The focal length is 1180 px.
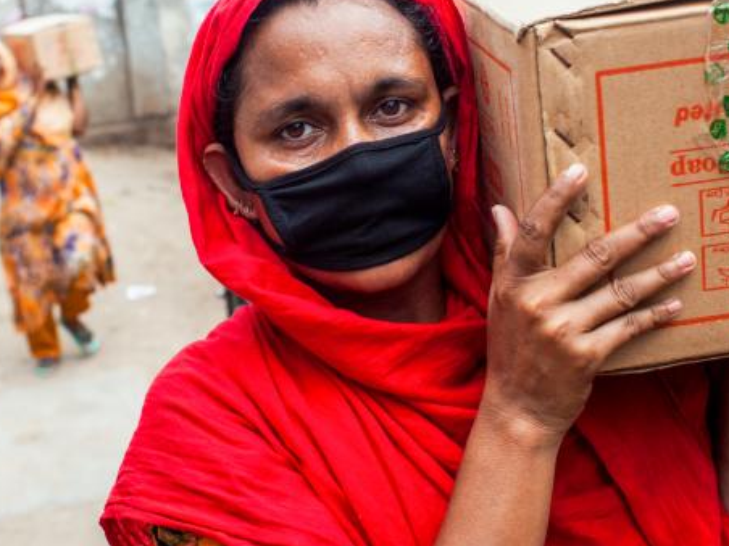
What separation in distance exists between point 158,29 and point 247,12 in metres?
11.8

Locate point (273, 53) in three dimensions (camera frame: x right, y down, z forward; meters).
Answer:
(-0.10, -0.24, 1.26)

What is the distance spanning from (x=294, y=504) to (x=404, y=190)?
35cm

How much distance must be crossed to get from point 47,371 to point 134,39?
7239 millimetres

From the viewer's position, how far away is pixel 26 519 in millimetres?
4362

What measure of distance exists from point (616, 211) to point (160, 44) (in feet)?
39.4

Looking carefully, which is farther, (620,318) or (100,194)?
(100,194)

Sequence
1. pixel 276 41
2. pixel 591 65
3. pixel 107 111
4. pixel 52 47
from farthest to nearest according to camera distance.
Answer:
1. pixel 107 111
2. pixel 52 47
3. pixel 276 41
4. pixel 591 65

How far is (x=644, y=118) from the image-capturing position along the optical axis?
1086 millimetres

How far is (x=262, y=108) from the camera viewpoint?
1274 mm

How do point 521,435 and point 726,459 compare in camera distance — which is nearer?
point 521,435

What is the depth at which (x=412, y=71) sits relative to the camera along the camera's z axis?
4.21 feet

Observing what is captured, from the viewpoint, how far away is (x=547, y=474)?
117 cm

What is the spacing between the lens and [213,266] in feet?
4.43

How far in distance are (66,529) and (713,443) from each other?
325 cm

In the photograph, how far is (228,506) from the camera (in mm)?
1224

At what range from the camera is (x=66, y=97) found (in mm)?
6086

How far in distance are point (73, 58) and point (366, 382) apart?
4989 mm

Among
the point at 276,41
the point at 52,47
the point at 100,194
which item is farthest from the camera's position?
the point at 100,194

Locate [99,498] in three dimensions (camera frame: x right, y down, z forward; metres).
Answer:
(-1.01, 0.85, 4.49)

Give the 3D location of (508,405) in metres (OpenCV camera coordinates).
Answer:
(0.14, 0.13, 1.17)

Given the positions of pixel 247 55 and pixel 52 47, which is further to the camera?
pixel 52 47

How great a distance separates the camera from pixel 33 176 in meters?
5.83
